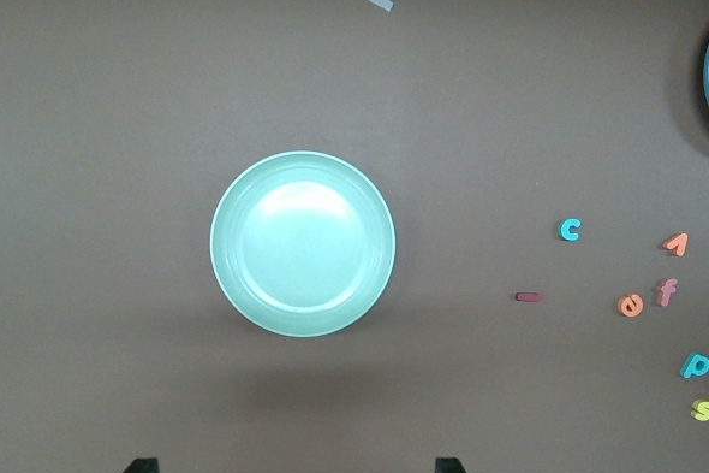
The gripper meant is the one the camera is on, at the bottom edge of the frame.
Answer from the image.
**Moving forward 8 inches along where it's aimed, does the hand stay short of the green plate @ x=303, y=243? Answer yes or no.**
yes

